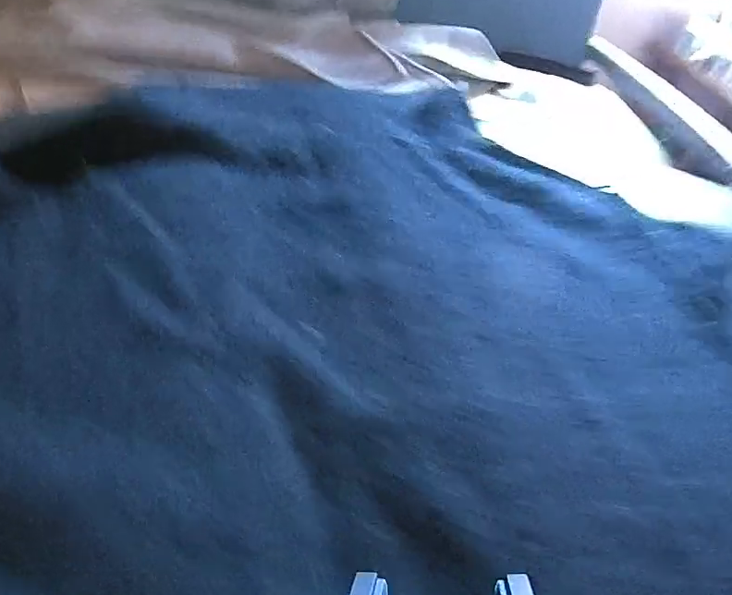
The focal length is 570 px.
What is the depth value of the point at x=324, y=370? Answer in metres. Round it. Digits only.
0.16
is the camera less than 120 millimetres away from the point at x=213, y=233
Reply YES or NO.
NO
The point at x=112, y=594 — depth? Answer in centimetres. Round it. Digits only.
10
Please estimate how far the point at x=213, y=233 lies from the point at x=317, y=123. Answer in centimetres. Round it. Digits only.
11
